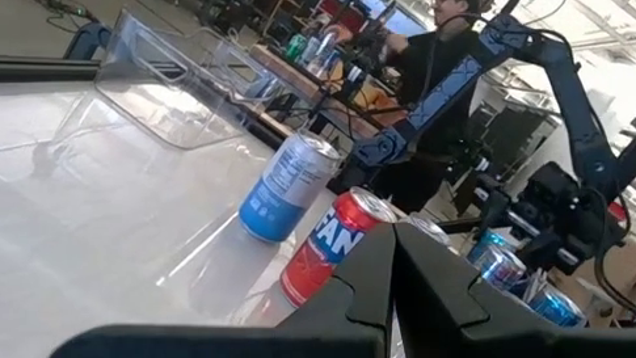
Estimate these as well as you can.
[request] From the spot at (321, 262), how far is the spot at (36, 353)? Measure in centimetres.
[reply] ~21.9 centimetres
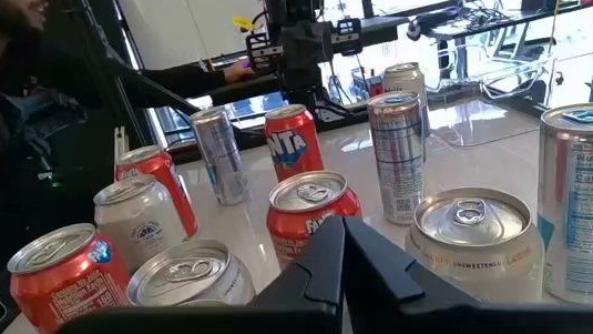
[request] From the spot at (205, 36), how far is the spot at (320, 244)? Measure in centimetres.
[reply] ~268.9 centimetres
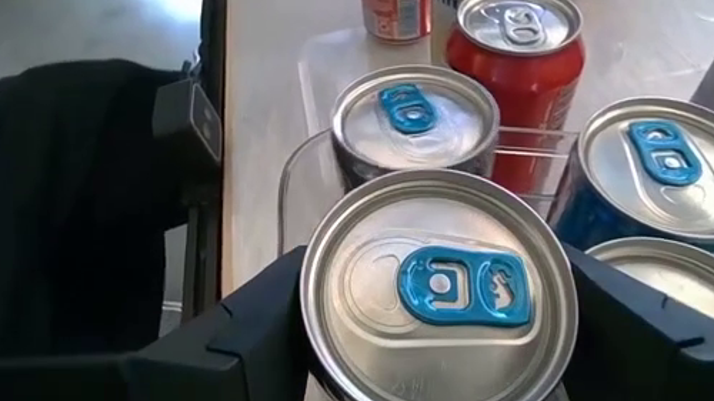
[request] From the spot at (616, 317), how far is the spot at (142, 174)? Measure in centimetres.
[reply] ~29.5 centimetres
